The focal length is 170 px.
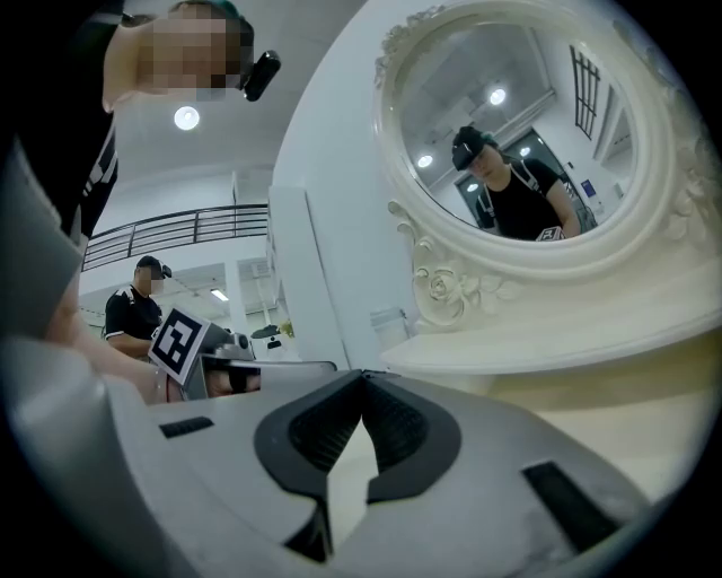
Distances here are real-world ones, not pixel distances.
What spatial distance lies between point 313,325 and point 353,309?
0.914 feet

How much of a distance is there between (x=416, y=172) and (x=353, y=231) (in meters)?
0.364

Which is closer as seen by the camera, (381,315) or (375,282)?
(381,315)

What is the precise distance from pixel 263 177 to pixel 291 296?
485.9 cm

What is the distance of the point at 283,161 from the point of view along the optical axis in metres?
1.710

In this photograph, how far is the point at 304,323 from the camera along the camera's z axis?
0.867m

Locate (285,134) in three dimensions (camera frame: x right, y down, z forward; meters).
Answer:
(-0.925, -1.820, 1.578)

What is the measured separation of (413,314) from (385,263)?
0.200 metres

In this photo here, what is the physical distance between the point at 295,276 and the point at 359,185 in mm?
589

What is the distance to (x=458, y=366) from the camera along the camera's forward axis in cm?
17.9

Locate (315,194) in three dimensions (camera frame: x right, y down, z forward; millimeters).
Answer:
(-287, -552, 963)

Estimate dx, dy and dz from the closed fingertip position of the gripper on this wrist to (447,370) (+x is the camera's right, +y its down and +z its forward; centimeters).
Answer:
(11.6, 5.8, 8.3)

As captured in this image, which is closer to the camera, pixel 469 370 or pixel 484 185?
pixel 469 370

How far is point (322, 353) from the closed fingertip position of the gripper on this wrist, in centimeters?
85.5

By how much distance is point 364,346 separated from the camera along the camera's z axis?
2.405 ft

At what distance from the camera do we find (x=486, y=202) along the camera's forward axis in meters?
0.245

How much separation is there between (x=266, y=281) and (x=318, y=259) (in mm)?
3626

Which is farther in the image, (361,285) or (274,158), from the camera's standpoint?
(274,158)

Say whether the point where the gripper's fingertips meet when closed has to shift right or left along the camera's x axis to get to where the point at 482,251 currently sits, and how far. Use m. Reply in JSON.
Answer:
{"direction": "right", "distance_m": 0.198}

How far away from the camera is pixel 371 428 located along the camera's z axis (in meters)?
0.087

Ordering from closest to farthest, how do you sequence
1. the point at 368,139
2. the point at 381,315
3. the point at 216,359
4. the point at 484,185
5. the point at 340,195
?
the point at 216,359
the point at 484,185
the point at 381,315
the point at 368,139
the point at 340,195

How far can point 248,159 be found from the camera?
342.9 centimetres

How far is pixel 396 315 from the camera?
421 mm

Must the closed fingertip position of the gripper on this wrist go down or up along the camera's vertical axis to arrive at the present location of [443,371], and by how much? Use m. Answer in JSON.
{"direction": "down", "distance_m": 0.061}

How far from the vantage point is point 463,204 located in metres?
0.281

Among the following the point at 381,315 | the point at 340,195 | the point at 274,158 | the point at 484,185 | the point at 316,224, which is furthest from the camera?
the point at 274,158

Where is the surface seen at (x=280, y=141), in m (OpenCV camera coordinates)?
(-2.210, -3.864, 3.557)
